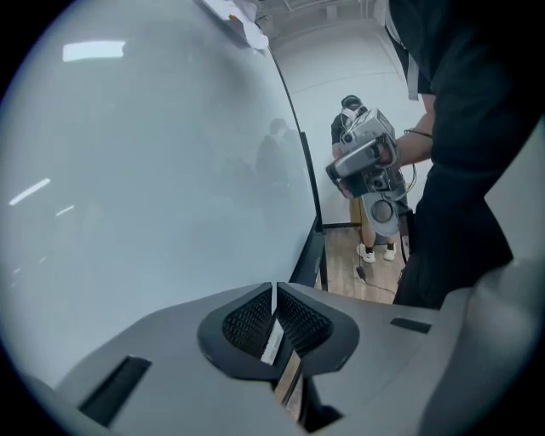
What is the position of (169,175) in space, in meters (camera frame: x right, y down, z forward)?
(-0.075, -0.032, 0.076)

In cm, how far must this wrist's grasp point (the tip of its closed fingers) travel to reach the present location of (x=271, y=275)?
9.4

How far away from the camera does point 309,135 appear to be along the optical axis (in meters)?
1.493

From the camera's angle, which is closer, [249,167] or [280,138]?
[249,167]

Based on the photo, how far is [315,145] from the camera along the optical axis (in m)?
1.514

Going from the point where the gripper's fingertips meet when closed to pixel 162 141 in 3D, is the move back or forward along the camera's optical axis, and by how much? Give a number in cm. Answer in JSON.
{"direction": "back", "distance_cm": 4.1}

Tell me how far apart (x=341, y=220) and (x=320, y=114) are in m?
1.485

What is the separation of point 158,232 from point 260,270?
0.135 m

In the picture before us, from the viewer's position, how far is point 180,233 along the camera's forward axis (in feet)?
0.279

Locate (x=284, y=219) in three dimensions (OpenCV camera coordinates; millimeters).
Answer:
(24, -1, 253)

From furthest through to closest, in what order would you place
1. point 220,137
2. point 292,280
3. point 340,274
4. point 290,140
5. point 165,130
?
point 340,274 → point 290,140 → point 292,280 → point 220,137 → point 165,130

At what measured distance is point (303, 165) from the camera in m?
0.407

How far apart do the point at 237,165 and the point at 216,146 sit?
0.035 m

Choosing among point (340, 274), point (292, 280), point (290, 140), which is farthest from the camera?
point (340, 274)

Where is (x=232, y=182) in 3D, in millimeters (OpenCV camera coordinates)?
(-45, -42, 139)

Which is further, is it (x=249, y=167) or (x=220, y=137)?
(x=249, y=167)

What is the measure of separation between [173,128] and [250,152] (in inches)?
4.31

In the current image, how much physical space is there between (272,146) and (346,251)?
57.38 inches

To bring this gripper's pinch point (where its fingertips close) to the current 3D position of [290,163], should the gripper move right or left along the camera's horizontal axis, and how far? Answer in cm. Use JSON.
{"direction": "right", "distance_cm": 3.8}

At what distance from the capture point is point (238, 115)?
143 millimetres

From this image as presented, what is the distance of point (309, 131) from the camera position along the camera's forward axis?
1.469 metres

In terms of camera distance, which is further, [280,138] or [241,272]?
[280,138]

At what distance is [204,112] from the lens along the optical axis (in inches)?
3.90

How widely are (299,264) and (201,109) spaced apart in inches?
12.73

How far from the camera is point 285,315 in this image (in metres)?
0.088

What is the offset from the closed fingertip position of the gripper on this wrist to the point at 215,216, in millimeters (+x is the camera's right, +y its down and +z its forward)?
(-63, -56, 7)

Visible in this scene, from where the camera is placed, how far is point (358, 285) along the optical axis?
0.883 meters
